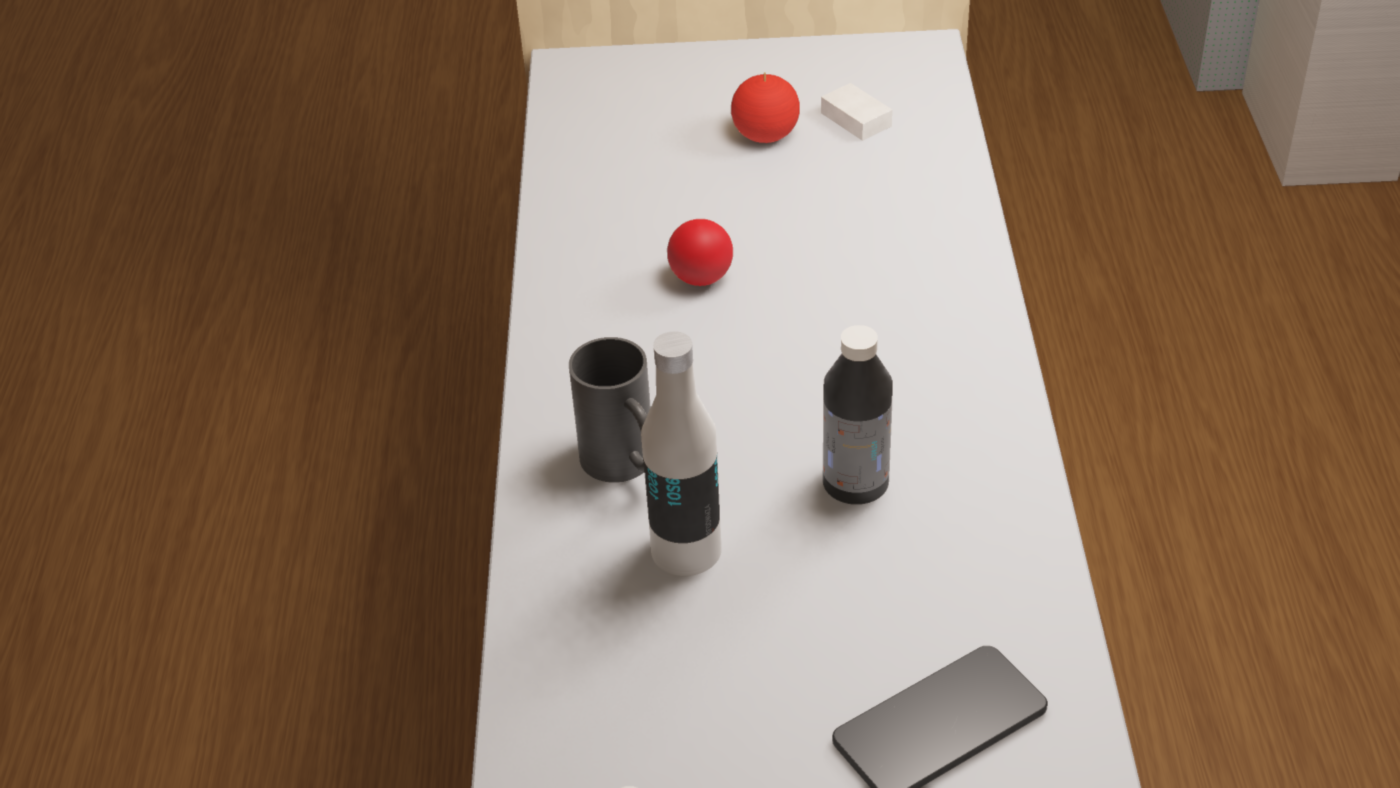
Which sits further from the lens, the ball at pixel (700, 252) or pixel (661, 462)?
The ball at pixel (700, 252).

How far is pixel (717, 232) from me, looking through this camera? Answer in feet.
5.9 feet.

Need depth of pixel (579, 367) from the camera. Answer in feet.
5.3 feet.

Say the depth of pixel (428, 366). Answer in feet.
9.5 feet.

Determine whether pixel (1330, 318) or the mug at pixel (610, 407) is closer to the camera.
The mug at pixel (610, 407).

Which of pixel (863, 107) or pixel (699, 568) is the shorter distance from the camera?
Pixel (699, 568).

The bottle at pixel (680, 465) — depth? Answer in feet.
4.8 feet.

